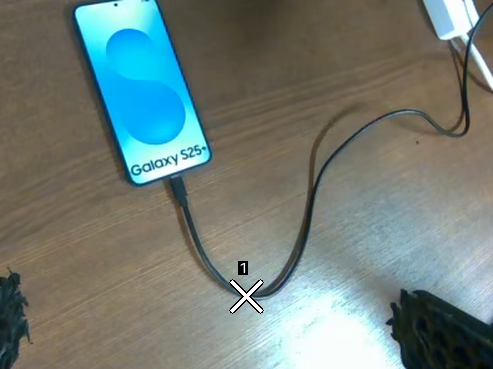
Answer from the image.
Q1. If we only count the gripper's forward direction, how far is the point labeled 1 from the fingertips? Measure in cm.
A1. 19.8 centimeters

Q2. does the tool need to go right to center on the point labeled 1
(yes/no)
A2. yes

